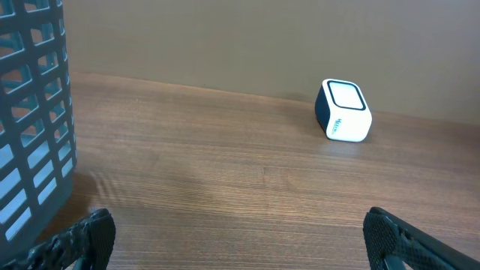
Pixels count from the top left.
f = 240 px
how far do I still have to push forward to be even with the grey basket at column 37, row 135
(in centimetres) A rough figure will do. 11
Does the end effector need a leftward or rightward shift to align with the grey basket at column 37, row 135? left
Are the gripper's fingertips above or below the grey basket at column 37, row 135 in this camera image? below
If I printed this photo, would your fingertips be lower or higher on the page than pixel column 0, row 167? lower
